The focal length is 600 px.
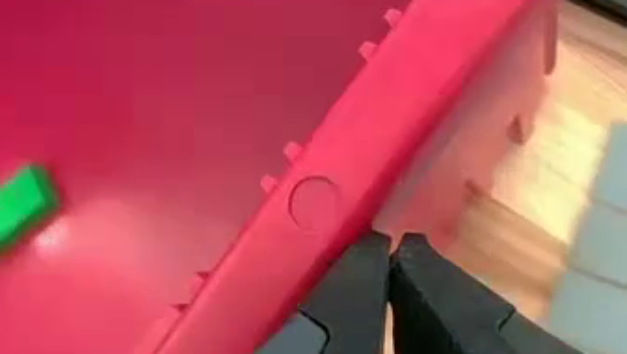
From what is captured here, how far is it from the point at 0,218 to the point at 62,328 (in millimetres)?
67

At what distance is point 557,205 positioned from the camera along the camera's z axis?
283mm

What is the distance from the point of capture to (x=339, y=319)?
72 mm

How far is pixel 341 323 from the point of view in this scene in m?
0.072

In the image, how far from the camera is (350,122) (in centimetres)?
10.7

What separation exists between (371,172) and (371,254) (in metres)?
0.016

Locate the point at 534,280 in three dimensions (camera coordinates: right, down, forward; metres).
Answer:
(0.104, 0.048, 0.281)

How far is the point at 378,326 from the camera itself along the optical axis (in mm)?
71

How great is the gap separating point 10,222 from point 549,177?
0.912 feet

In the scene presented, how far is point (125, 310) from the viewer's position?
312 mm

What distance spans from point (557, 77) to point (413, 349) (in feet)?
0.807

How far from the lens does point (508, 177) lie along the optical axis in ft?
0.964

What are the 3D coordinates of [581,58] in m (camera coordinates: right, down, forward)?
(0.132, -0.058, 0.290)

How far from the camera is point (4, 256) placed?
1.120 ft

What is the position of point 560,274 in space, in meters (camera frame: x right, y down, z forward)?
(0.115, 0.045, 0.277)

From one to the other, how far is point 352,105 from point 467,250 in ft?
0.676

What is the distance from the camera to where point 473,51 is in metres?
0.101

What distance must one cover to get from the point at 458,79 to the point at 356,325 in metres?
0.049
